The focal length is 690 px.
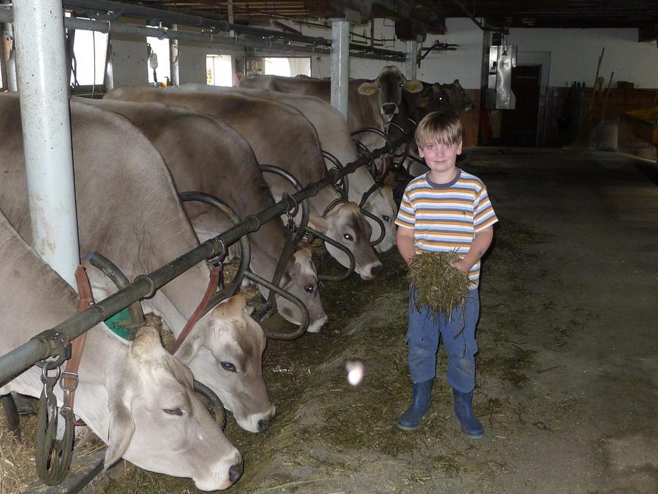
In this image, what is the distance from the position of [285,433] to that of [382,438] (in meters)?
0.49

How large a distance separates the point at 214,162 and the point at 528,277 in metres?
2.65

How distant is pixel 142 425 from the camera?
2.37 meters

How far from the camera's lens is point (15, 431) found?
10.5 feet

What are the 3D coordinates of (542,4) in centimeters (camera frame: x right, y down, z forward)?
(395, -449, 1272)

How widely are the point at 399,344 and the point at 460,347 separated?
4.04ft

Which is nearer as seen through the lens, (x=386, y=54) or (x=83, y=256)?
(x=83, y=256)

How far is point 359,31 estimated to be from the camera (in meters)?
17.5

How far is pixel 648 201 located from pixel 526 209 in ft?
5.53

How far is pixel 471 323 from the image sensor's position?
10.0 feet

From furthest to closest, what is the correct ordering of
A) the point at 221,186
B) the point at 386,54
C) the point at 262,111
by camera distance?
the point at 386,54
the point at 262,111
the point at 221,186

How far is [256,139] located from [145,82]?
9258 millimetres

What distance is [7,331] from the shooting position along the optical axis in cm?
234

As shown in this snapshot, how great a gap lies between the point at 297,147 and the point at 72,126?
2.50m

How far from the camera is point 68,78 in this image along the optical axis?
106 inches

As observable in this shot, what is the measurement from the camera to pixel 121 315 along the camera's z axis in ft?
10.6

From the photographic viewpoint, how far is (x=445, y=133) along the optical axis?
293 cm

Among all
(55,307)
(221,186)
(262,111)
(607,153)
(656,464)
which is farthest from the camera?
(607,153)

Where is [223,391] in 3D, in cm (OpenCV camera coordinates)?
(-48, 66, 313)

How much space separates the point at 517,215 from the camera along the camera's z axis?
7892 millimetres

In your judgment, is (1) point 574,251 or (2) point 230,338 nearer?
(2) point 230,338

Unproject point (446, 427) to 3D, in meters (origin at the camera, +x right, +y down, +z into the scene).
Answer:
(0.54, 0.83, 3.16)

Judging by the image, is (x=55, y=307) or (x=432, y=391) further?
(x=432, y=391)
